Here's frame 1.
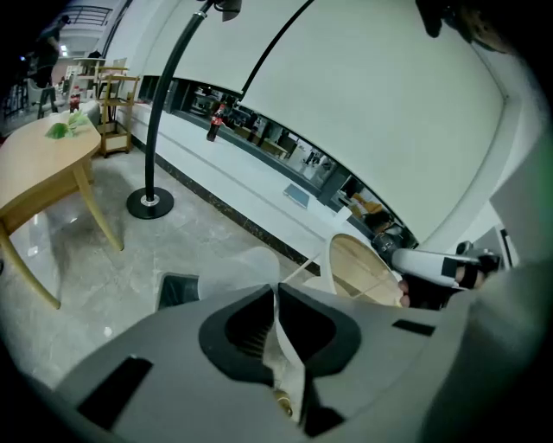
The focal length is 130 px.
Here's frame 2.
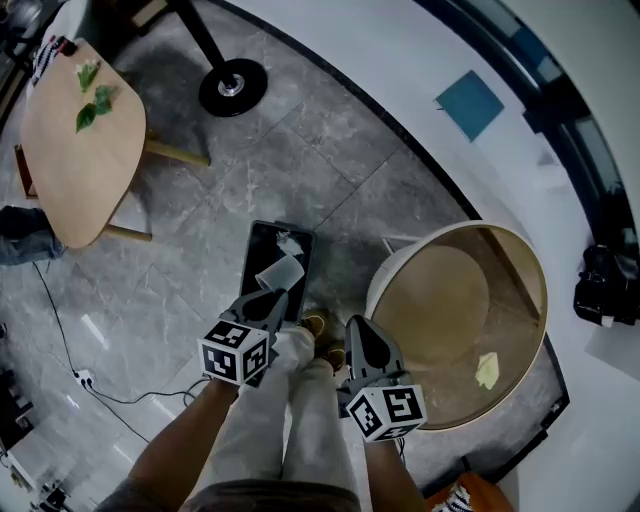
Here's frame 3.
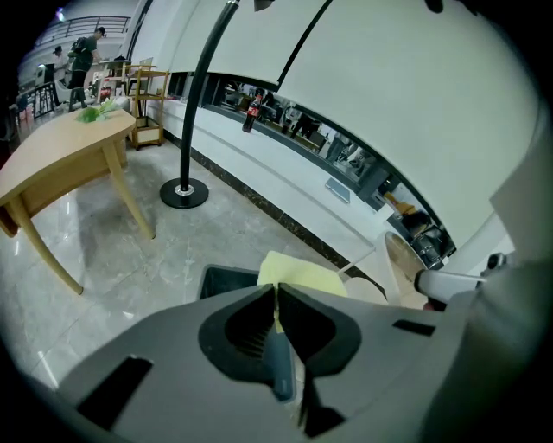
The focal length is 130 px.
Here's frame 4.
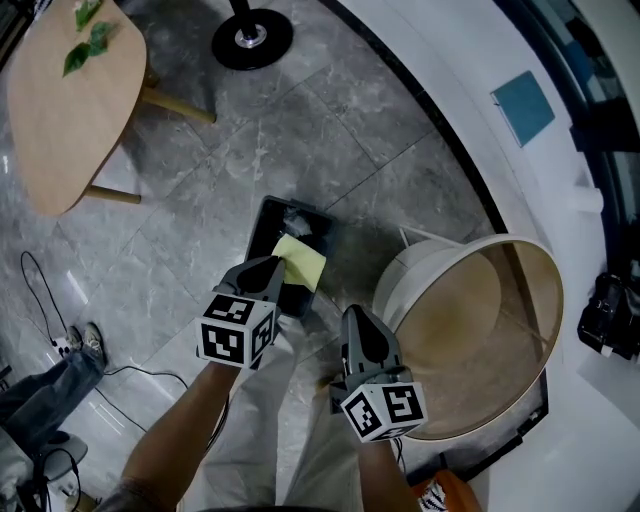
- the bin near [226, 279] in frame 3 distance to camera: 262 mm
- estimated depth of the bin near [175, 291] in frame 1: 265 mm
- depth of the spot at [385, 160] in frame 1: 599 mm
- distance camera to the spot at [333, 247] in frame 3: 761 mm
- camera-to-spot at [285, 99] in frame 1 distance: 610 mm
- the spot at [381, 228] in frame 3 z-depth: 604 mm
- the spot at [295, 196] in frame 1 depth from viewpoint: 697 mm
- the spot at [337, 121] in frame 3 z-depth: 587 mm
